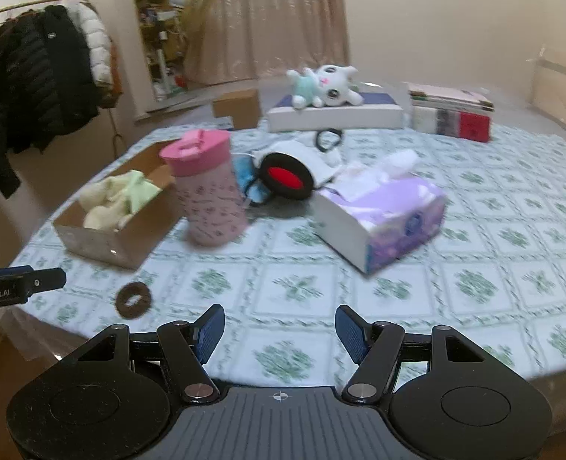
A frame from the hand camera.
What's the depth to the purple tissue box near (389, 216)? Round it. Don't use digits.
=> twenty-six centimetres
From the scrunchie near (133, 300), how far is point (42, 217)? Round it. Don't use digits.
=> one hundred forty-seven centimetres
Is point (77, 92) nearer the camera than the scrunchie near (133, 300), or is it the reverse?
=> the scrunchie near (133, 300)
